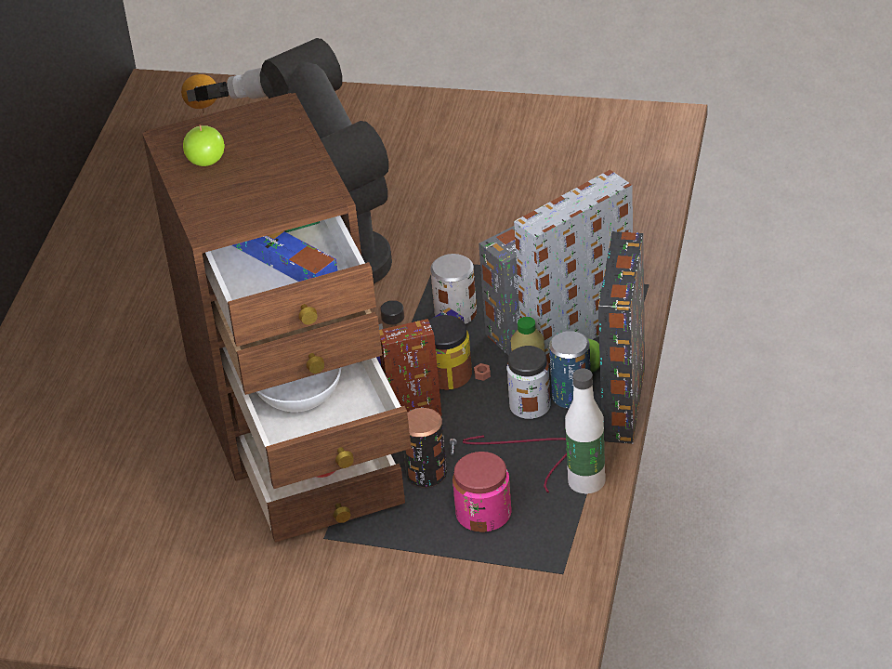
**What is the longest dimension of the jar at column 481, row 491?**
I'd say 0.12 metres.

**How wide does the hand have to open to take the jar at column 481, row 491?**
Looks like 0.09 metres.

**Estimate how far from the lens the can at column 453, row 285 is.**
I'd estimate 3.84 metres.

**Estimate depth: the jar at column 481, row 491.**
About 3.48 metres.

